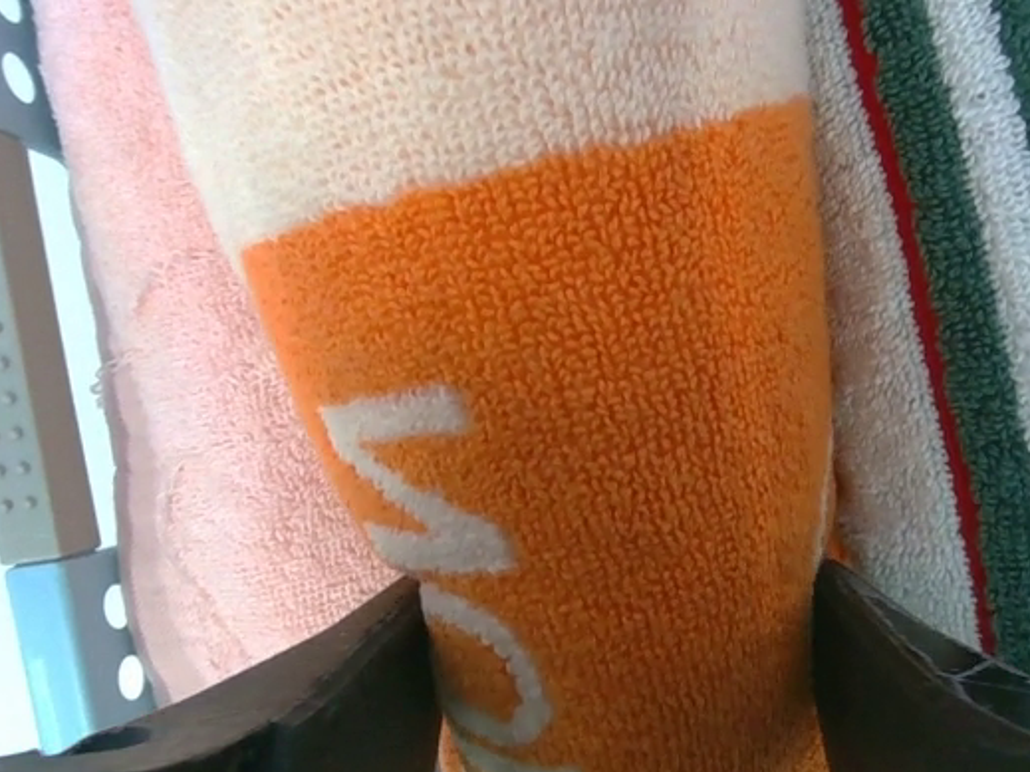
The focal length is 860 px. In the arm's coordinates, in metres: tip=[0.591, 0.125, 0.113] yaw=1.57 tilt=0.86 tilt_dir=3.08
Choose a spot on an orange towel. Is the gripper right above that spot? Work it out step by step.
Orange towel: at (503, 177)
Going straight down, the gripper lands at: (627, 575)
Gap right in the image ≈ -0.017 m
Gap up in the image ≈ 0.051 m
Image right, in the arm's axes = (cos(yaw), sin(yaw)) = (cos(1.57), sin(1.57)) = (0.001, 1.000)
Image up, in the arm's axes = (-sin(yaw), cos(yaw)) = (-1.000, 0.001)
Move = gap right · image right + gap up · image up = -0.017 · (0.001, 1.000) + 0.051 · (-1.000, 0.001) = (-0.051, -0.017) m
New position = tip + move = (0.591, 0.125) + (-0.051, -0.017) = (0.540, 0.108) m
Length of the move = √((-0.051)² + (-0.017)²) = 0.054 m
Lined up (within 0.02 m)? 0.054 ≥ 0.02, so no
